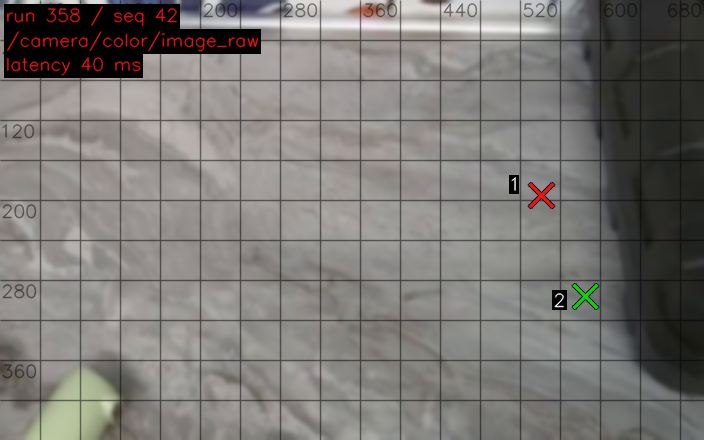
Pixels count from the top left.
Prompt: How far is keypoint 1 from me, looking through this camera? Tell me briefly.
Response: Measured from the camera, keypoint 1 is 43.3 cm away.

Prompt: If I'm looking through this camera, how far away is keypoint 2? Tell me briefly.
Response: Keypoint 2 appears at a camera distance of 39.2 cm.

